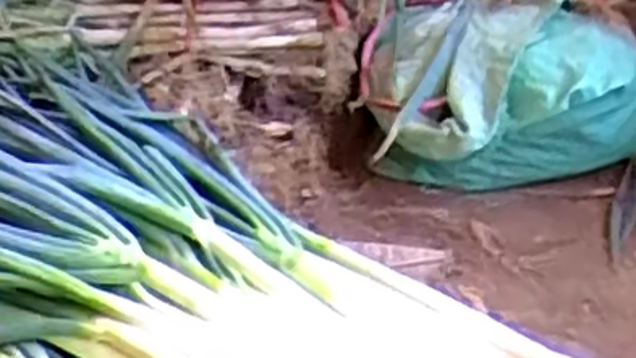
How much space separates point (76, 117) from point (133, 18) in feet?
0.765

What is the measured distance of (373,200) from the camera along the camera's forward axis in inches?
54.41

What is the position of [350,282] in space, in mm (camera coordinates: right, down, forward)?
(36, 115, 1083)

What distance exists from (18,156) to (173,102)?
0.251 metres

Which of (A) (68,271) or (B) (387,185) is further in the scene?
(B) (387,185)

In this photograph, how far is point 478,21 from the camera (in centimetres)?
141.3

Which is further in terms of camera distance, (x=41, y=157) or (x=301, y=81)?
(x=301, y=81)

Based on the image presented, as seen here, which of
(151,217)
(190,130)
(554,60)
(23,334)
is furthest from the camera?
(554,60)

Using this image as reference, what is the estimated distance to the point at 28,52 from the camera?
1278 mm

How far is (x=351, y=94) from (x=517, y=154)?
24.8 centimetres

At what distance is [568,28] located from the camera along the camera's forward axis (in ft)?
4.632

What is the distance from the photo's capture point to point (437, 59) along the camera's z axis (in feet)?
4.447

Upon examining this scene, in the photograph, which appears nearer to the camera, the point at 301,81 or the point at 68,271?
the point at 68,271

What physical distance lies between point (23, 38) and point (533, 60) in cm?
69.8

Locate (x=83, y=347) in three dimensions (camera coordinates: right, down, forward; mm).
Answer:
(-218, 156, 891)

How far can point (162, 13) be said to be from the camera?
1321 mm

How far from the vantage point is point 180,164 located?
1145 millimetres

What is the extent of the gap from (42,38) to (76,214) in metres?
0.402

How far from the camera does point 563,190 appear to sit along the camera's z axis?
4.746ft

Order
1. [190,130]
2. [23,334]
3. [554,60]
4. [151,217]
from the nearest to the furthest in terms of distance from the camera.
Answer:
[23,334] → [151,217] → [190,130] → [554,60]

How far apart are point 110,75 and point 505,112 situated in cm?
54.0

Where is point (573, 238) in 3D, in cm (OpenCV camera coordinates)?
(34.8, 8.1, 134.8)

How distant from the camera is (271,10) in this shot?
1336mm
